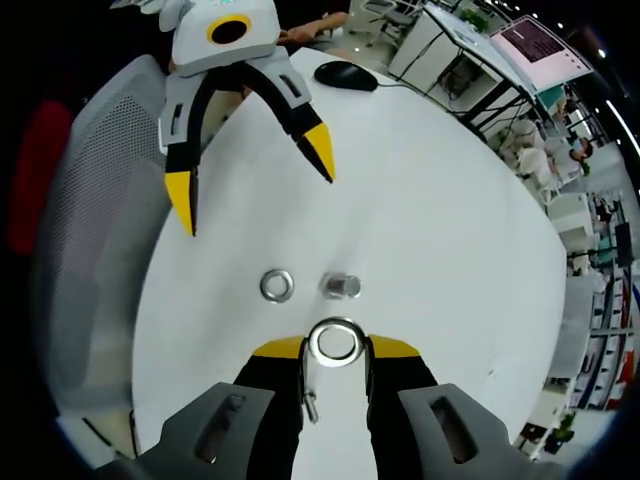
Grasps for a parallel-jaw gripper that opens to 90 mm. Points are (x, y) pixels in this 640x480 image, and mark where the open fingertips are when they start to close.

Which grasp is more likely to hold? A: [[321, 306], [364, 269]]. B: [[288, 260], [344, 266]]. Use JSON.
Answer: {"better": "A", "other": "finger_hits_object"}

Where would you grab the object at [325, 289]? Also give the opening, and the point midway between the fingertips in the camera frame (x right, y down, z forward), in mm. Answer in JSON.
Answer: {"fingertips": [[323, 302], [359, 269]], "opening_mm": 46, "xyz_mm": [13, 38, 194]}

